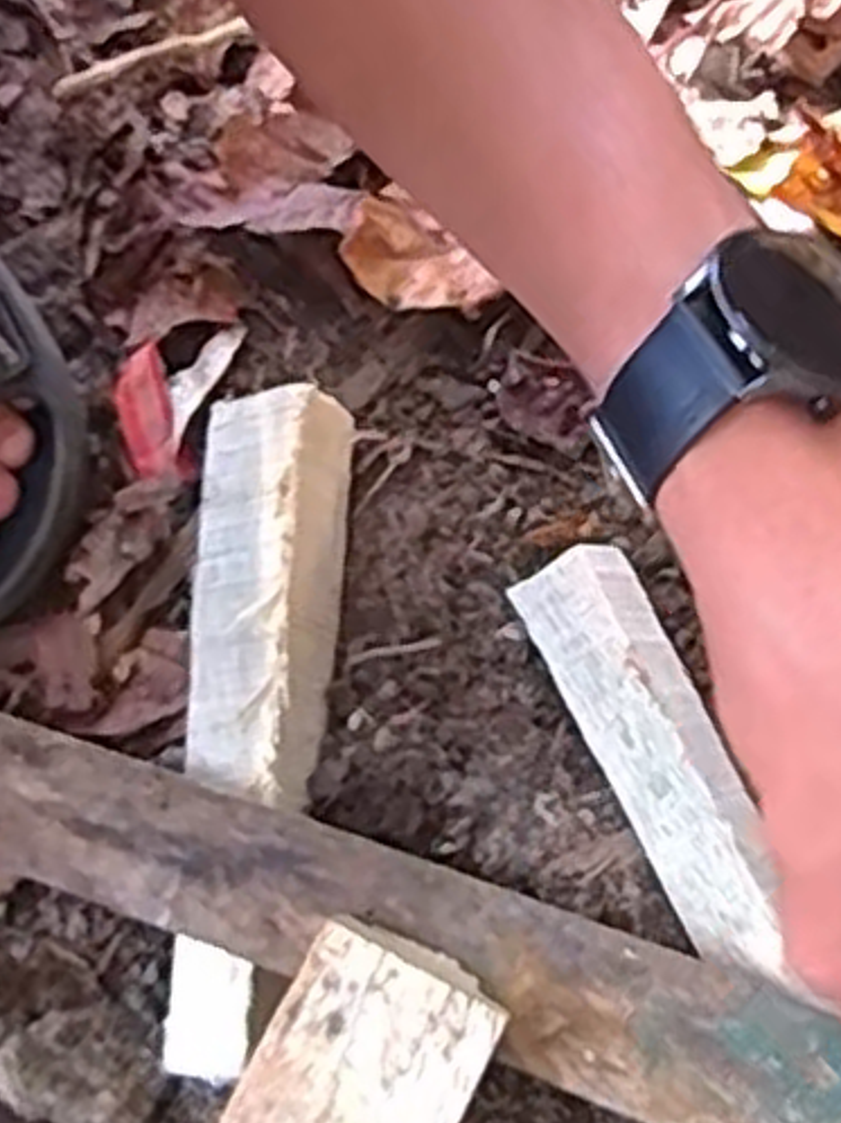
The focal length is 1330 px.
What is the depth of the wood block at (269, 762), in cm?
41.8
